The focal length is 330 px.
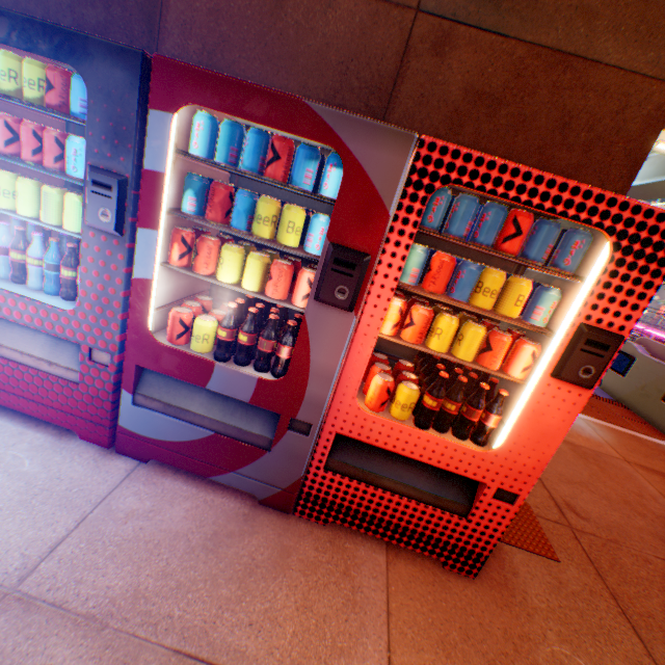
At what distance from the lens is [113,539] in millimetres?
1541

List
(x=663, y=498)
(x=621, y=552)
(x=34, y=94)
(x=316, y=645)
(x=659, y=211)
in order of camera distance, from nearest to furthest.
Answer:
(x=659, y=211), (x=316, y=645), (x=34, y=94), (x=621, y=552), (x=663, y=498)

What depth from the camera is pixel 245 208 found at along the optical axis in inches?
63.3

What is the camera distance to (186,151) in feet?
5.33

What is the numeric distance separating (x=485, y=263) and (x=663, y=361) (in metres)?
6.14

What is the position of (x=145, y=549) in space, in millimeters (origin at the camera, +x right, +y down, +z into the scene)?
(-867, 1007, 1545)

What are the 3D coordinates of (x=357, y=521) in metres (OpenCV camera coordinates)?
(0.15, 1.08, 1.90)

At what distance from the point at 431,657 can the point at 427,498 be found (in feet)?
2.10

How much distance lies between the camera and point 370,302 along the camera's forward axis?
59.8 inches

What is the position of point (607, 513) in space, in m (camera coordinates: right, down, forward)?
(2.36, 1.56, 2.86)

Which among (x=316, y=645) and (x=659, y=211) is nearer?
(x=659, y=211)

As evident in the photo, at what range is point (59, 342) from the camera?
189cm

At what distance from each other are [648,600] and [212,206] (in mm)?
3537

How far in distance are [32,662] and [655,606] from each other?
10.7 ft

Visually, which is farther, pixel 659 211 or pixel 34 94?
pixel 34 94

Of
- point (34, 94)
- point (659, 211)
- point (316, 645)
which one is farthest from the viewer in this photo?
point (34, 94)

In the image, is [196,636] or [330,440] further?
[330,440]

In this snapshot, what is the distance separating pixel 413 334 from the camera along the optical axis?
1662 millimetres

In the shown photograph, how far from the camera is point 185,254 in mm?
1706

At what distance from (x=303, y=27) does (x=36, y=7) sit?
68.1 inches

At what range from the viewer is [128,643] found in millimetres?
1232

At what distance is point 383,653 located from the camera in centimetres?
144

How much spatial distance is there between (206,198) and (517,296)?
159cm
